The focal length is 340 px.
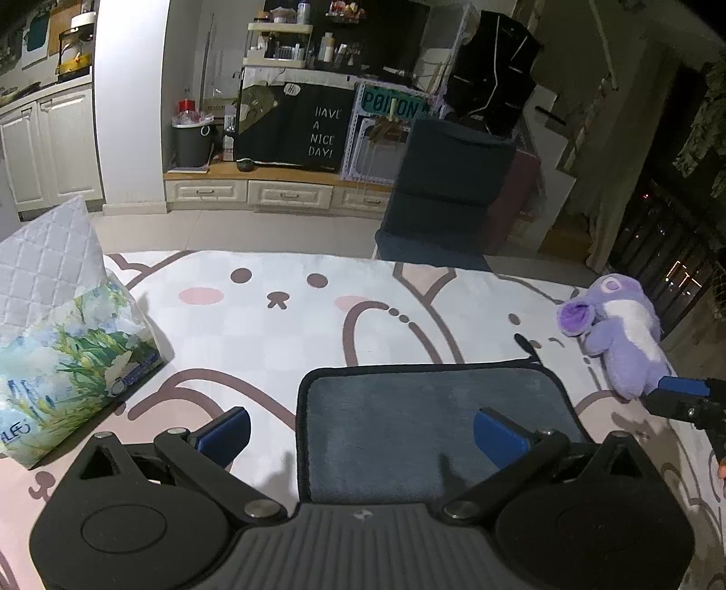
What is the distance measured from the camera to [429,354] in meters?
0.348

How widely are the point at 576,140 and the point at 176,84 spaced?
249.7cm

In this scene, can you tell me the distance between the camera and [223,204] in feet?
5.744

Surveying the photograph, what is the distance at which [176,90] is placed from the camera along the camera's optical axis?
4.313 ft

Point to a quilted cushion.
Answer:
(46, 268)

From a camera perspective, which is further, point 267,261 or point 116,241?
point 116,241

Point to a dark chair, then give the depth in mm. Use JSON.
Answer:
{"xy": [449, 191], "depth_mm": 1010}

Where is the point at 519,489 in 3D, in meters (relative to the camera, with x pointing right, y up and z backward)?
(0.036, -0.036, -0.066)

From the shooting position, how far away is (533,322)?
1.406 feet

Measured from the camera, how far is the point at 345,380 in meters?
0.294

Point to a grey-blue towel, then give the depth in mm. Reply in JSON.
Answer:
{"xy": [409, 422], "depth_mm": 277}

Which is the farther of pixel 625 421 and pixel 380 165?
pixel 380 165

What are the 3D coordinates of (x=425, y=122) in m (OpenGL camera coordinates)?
(0.180, 0.595, -0.821)

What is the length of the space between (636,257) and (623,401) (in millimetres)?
2713

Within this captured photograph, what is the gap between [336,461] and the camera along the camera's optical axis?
0.239m

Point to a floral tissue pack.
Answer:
(68,363)

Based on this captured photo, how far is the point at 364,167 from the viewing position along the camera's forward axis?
5.726 ft

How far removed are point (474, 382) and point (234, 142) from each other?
1.869 m

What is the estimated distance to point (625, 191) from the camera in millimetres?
1984

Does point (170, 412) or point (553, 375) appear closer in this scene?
point (170, 412)

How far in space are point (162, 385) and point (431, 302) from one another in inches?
12.13
